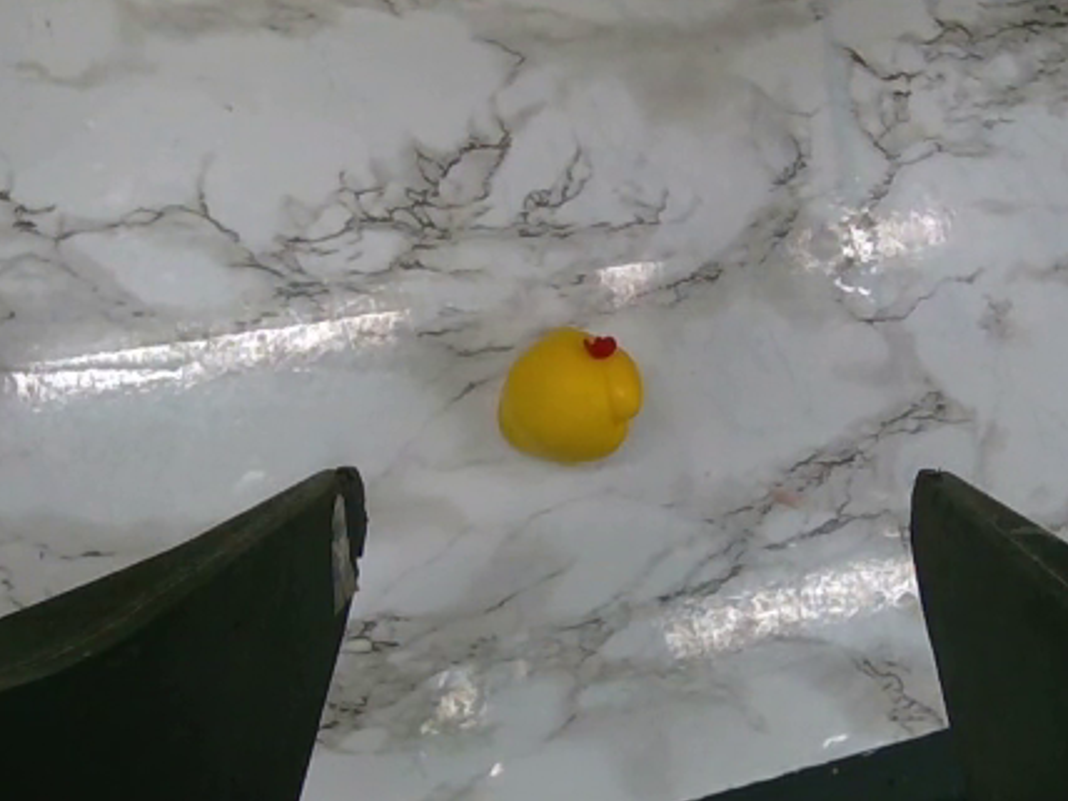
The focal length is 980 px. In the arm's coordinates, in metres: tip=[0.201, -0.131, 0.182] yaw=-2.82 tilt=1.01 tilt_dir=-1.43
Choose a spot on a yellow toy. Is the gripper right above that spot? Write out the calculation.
Yellow toy: at (572, 398)
Spot straight below the gripper: (511, 491)
Offset right in the image ≈ 0.009 m
Offset up in the image ≈ 0.025 m
Image right, in the arm's axes = (cos(yaw), sin(yaw)) = (cos(-2.82), sin(-2.82)) = (-0.949, -0.316)
Image up, in the arm's axes = (-sin(yaw), cos(yaw)) = (0.316, -0.949)
Move = offset right · image right + offset up · image up = 0.009 · (-0.949, -0.316) + 0.025 · (0.316, -0.949) = (-0.001, -0.027) m
New position = tip + move = (0.201, -0.131) + (-0.001, -0.027) = (0.200, -0.158) m
Length of the move = √((-0.001)² + (-0.027)²) = 0.027 m
Lined up (within 0.02 m)? 0.027 ≥ 0.02, so no
